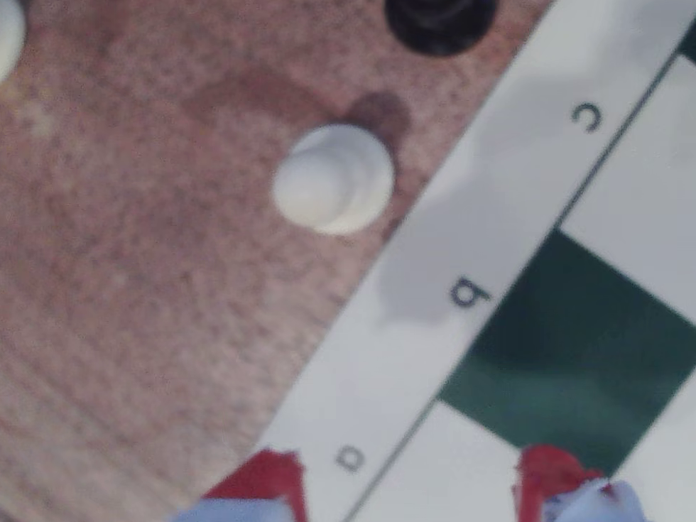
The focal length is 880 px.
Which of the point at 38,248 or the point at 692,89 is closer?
the point at 692,89

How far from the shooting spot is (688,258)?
14.4 cm

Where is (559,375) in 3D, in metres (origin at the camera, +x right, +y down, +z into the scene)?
(0.037, 0.020, 0.151)

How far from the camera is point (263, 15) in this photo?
0.148 meters

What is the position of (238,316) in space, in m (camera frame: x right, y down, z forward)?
(-0.020, 0.010, 0.158)

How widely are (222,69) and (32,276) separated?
2.22 inches

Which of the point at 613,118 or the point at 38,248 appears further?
the point at 38,248

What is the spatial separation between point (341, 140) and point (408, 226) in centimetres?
2.1

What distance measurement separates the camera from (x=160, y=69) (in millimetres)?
153

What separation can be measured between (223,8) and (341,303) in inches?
2.26

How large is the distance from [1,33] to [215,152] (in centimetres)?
5.0

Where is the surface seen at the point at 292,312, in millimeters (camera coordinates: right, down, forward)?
(-10, 9, 157)

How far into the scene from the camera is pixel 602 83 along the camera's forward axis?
141mm

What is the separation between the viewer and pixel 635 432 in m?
0.150

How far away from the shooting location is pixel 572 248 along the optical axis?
0.482 ft

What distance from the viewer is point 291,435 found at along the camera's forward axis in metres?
0.160

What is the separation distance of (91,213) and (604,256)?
0.309 ft

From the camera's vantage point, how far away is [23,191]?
0.529 feet

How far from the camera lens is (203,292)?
0.521ft

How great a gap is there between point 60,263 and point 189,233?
29mm
